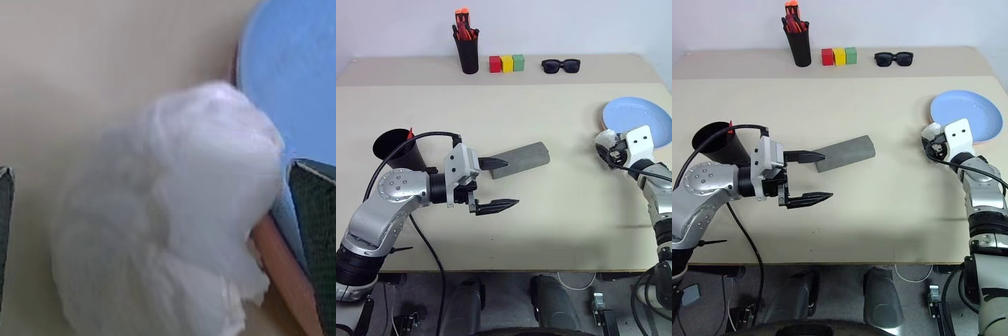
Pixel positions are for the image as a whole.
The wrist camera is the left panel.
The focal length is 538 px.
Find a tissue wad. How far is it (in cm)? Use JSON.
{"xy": [170, 221], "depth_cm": 9.3}
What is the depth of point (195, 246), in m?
0.091
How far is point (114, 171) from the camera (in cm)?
10.5
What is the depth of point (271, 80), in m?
0.191
